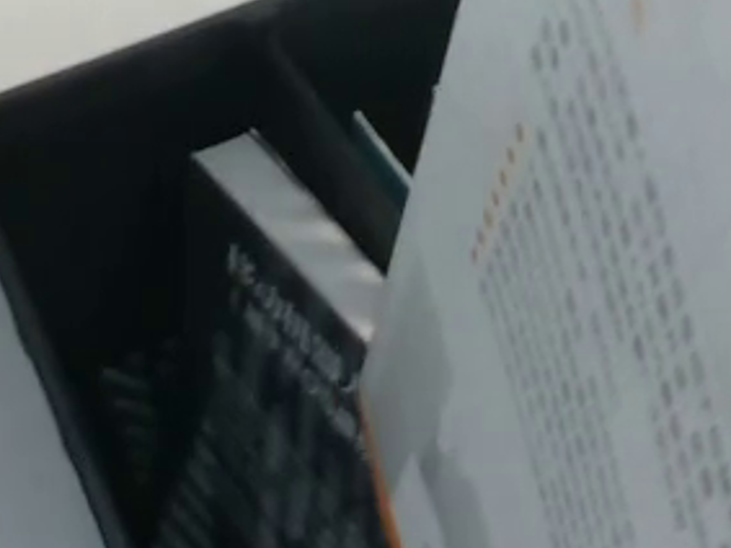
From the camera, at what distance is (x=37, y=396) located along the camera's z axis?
1.619 ft

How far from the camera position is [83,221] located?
0.419 metres

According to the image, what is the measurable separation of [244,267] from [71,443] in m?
0.126

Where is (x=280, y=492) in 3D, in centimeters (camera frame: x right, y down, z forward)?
(-2.4, 6.1, 43.9)

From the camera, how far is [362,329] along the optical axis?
0.366 metres

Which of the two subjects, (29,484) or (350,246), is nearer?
(350,246)

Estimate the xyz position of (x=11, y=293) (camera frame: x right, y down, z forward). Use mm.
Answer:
(-96, 5, 425)

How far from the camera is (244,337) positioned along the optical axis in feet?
1.379

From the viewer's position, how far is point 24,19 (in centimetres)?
36.1

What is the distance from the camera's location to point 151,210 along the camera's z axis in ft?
1.406

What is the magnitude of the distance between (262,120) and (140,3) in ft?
0.165

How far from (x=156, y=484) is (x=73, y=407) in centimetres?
6.3

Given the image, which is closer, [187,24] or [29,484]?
[187,24]

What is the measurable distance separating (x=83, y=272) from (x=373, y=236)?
98mm

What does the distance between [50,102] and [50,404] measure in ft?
0.441

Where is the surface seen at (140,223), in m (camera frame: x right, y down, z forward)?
(-0.062, -0.014, 0.431)

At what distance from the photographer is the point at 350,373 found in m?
0.374

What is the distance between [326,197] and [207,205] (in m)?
0.035

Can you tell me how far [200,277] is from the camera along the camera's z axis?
16.96 inches

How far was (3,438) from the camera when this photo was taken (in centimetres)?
50.6
